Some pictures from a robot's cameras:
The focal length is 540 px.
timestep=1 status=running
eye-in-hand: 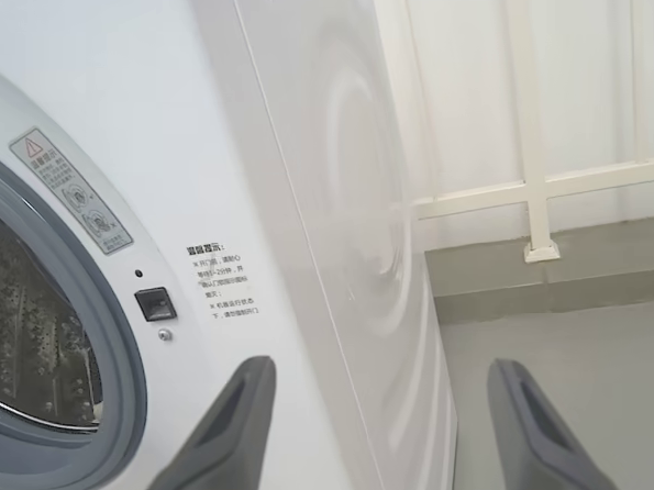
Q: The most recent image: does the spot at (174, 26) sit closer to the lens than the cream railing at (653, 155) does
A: yep
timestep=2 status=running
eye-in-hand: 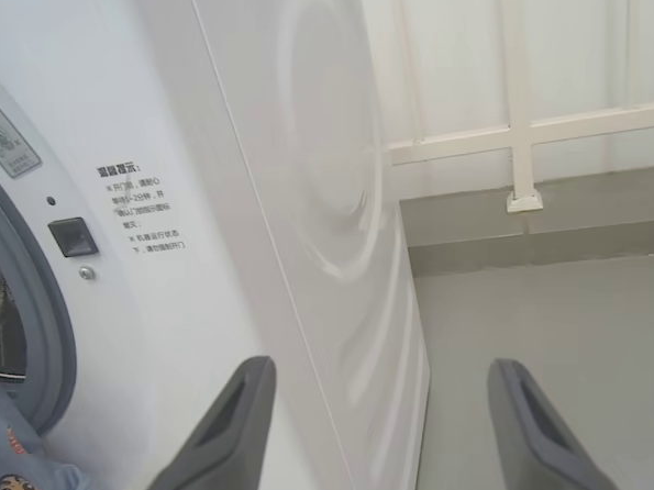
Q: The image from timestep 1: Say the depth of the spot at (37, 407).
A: roughly 54.7 centimetres
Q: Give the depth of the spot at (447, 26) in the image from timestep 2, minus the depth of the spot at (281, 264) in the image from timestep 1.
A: 77.2 centimetres
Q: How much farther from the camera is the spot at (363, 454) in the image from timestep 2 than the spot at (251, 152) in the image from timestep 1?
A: 15.6 centimetres
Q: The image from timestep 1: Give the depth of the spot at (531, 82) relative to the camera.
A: roughly 106.8 centimetres
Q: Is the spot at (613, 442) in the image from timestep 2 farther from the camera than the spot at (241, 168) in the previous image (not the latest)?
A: yep
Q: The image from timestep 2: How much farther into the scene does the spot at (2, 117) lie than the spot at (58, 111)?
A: roughly 4.0 centimetres
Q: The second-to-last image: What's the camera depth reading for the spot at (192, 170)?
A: roughly 28.6 centimetres
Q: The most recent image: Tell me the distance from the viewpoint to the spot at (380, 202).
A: roughly 61.8 centimetres
